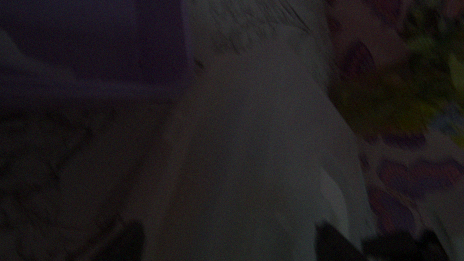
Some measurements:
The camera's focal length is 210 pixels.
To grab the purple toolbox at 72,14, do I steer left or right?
Left.
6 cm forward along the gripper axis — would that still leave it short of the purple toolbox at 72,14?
Yes.
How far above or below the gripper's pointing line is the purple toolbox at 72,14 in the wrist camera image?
Up: 8 cm.
